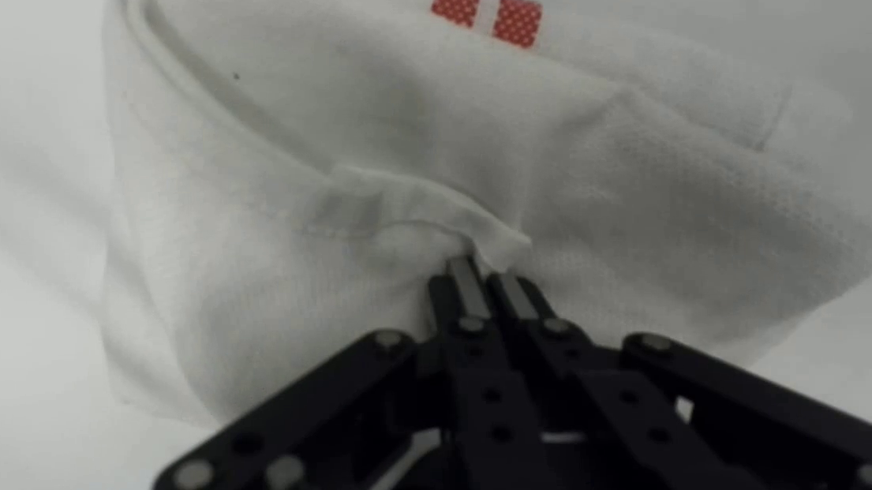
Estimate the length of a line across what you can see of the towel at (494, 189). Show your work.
Physical size ≈ 19.3 cm
Endpoints: (114, 189), (829, 189)
Apparent size = 829 − 114 = 715 px
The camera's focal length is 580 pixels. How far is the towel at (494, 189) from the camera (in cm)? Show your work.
Depth = focal length × physical size / apparent size = 580 × 19.3 / 715 = 15.7 cm
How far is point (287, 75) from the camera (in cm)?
15.6
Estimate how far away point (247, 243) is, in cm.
16.3
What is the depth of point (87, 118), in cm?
17.3
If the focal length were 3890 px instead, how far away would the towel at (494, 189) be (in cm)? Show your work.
Depth = focal length × physical size / apparent size = 3890 × 19.3 / 715 = 105.0 cm
